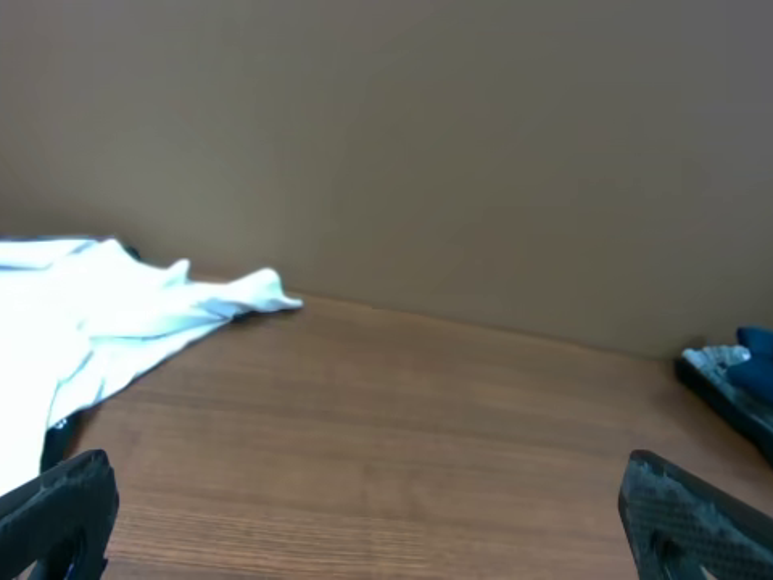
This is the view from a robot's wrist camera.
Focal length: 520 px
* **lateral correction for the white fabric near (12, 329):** left
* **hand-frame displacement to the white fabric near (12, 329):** left 28.7 cm, then down 13.6 cm, then forward 28.5 cm
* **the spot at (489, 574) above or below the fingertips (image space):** below
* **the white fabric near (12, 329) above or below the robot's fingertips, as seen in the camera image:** above
